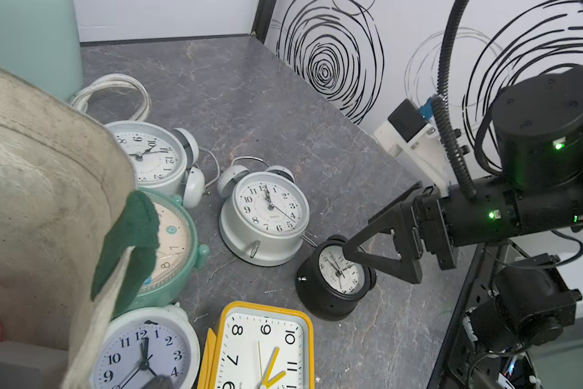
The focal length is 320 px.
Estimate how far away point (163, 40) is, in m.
0.65
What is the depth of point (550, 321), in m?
0.37
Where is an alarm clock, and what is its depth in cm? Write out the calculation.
Pixel: (264, 216)
Endpoints: (263, 171), (263, 266)
Size in the image = 266 - 171 = 95 px
Real size ≈ 12.1 cm
Distance = focal length * real size / size in the image = 320 * 12.1 / 95 = 40.8 cm
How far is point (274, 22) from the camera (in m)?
0.84
